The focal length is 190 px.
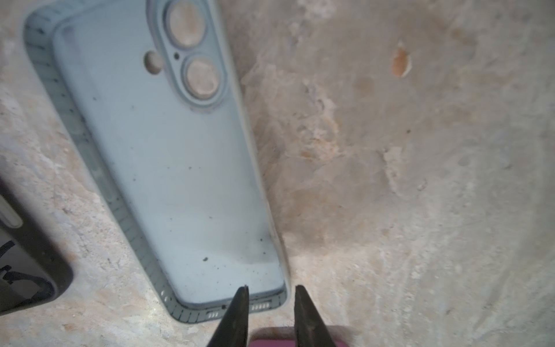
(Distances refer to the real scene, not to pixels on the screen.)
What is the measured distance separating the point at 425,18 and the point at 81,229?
0.604ft

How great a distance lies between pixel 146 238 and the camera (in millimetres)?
108

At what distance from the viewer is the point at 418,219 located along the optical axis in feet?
0.333

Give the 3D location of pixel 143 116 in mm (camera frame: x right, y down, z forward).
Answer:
(-55, -30, 86)

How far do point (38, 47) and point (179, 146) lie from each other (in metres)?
0.062

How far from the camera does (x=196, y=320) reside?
0.408 ft

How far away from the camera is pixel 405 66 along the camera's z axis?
79mm

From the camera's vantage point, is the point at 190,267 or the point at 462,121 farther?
the point at 190,267

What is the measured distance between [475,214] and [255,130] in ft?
0.391

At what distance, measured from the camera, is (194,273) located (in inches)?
4.53

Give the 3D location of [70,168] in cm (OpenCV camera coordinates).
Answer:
(-9.7, -0.9, 9.6)

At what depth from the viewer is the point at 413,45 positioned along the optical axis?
0.252 ft

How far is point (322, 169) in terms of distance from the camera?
9.4 cm

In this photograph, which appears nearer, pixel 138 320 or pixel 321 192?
pixel 321 192

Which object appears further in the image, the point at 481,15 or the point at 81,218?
the point at 81,218

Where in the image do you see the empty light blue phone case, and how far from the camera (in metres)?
[180, 165], 0.093 metres

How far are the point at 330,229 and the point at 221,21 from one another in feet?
0.330

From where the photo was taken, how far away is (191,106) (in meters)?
0.085
